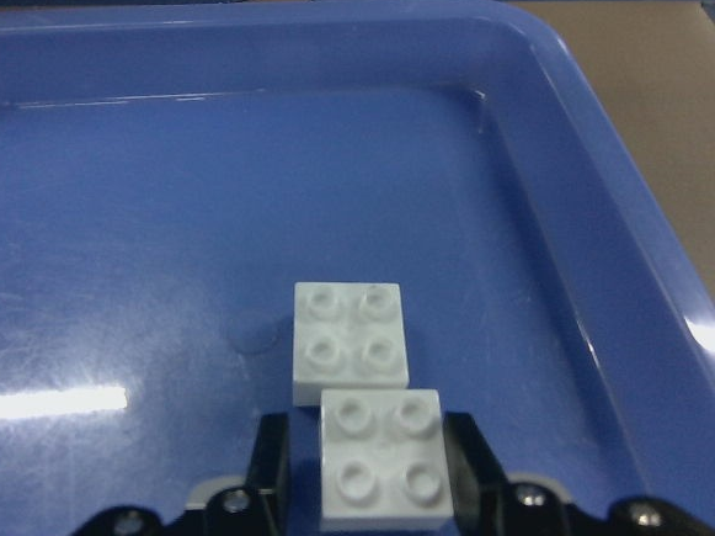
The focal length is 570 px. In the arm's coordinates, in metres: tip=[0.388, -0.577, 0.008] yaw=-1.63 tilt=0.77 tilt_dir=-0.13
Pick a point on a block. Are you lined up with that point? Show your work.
Block: at (385, 479)
Going straight down, the gripper lands at: (366, 447)
Offset right in the image ≈ 0.003 m
Offset up in the image ≈ -0.012 m
Image right, in the arm's axes = (cos(yaw), sin(yaw)) = (cos(-1.63), sin(-1.63)) = (-0.059, -0.998)
Image up, in the arm's axes = (-sin(yaw), cos(yaw)) = (0.998, -0.059)
Move = offset right · image right + offset up · image up = 0.003 · (-0.059, -0.998) + (-0.012) · (0.998, -0.059) = (-0.012, -0.002) m
Target = tip + move = (0.388, -0.577) + (-0.012, -0.002) = (0.376, -0.579) m
Distance to move = √((-0.012)² + (-0.002)²) = 0.012 m
Lined up (within 0.02 m)? 0.012 < 0.02, so yes
